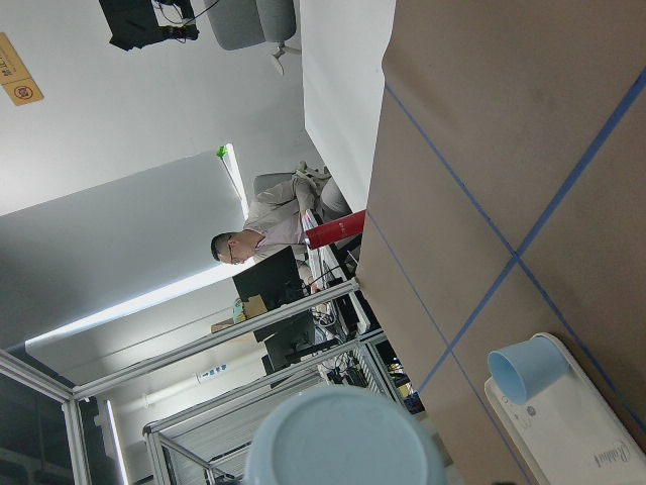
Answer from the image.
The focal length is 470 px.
Prompt: Figure out the length of the pale blue IKEA cup seen at (523, 368). [millimetres]
Response: Tip to tip, the pale blue IKEA cup seen at (523, 368) measures about 102 mm.

Prompt: What depth does the camera see the pale blue IKEA cup seen at (523, 368) at, in millimetres?
Response: From the lens, the pale blue IKEA cup seen at (523, 368) is about 614 mm away.

